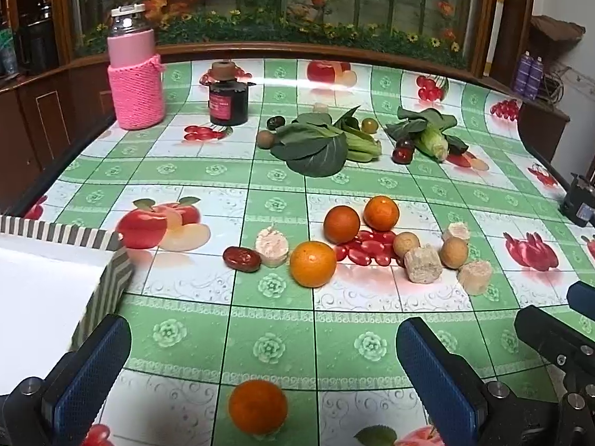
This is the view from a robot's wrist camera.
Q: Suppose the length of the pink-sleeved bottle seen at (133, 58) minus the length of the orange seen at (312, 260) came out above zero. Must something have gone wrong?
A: no
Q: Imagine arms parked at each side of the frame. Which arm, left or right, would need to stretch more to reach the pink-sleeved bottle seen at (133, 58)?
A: right
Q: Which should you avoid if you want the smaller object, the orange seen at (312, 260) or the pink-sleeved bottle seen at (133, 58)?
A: the pink-sleeved bottle
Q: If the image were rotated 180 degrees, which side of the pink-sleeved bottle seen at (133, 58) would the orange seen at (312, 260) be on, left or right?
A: left
